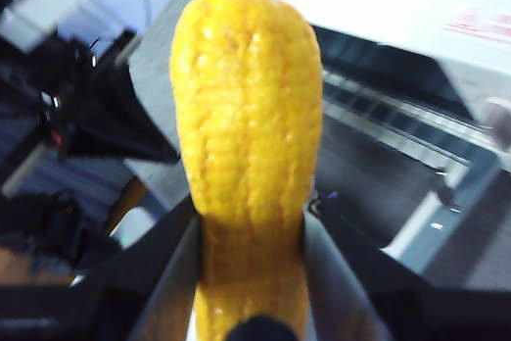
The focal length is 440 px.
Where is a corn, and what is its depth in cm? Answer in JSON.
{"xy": [245, 129], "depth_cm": 10.3}
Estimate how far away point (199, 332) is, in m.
0.12
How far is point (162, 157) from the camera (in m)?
0.35
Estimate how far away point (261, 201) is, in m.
0.11
